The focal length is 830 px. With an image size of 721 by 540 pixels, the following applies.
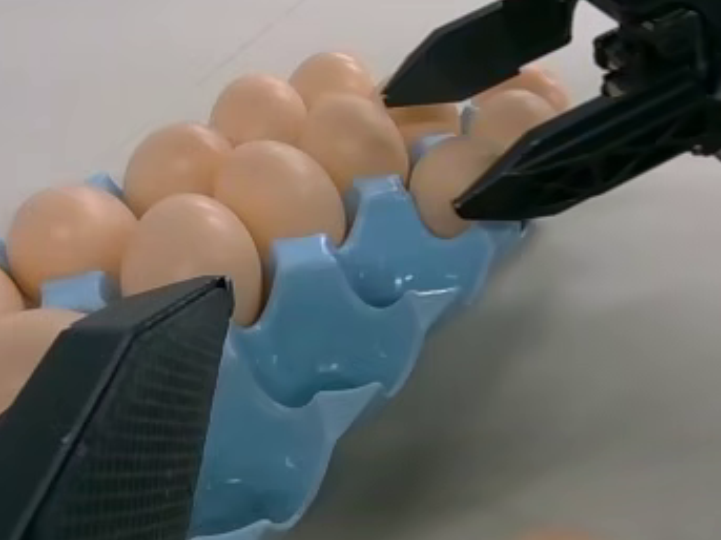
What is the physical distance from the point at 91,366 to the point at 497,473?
0.180 m

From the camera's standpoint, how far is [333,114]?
0.949 ft

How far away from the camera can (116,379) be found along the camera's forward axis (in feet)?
0.239

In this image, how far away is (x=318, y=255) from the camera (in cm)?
24.4

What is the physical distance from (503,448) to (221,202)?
11.4 centimetres

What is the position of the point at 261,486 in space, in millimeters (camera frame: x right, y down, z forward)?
(-23, 51, 200)

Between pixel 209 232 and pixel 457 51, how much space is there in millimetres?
115

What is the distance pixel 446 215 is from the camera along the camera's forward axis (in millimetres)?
264

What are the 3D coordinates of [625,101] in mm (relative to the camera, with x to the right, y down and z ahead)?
(75, -48, 230)

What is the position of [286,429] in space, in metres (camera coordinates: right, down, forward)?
(-0.017, 0.039, 0.204)

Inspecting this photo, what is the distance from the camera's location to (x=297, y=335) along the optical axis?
0.236 meters

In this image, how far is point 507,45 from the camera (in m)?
0.295

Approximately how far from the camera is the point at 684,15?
0.739 feet

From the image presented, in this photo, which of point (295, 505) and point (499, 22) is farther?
point (499, 22)

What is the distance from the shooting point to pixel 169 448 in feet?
0.272

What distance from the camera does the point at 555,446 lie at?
243 mm

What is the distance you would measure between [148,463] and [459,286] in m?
0.176

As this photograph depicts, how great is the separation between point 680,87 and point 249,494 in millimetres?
158

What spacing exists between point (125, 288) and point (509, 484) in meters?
0.122

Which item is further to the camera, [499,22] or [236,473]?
[499,22]

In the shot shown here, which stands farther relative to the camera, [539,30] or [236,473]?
[539,30]
